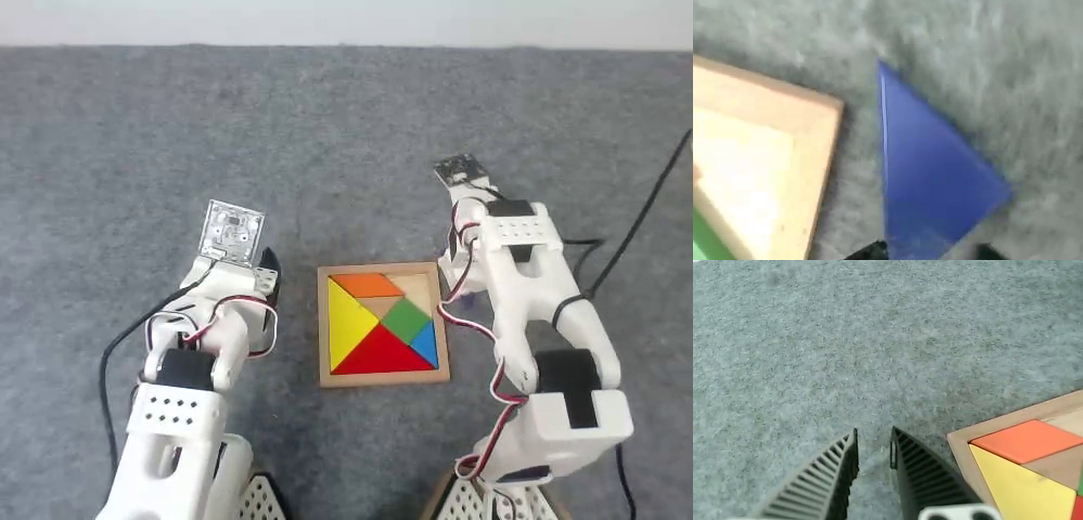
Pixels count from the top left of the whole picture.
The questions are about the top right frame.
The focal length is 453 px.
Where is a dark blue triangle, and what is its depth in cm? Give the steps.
Position in the image: (928, 181)
Edge pixels: (883, 184), (1008, 183)
Apparent size = sqrt((1008 - 883)^2 + (184 - 183)^2) = 125 px
True size: about 3.4 cm
Distance = focal length * true size / apparent size = 453 * 3.4 / 125 = 12.3 cm
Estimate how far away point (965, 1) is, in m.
0.115
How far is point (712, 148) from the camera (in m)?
0.128
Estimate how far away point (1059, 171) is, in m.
0.133
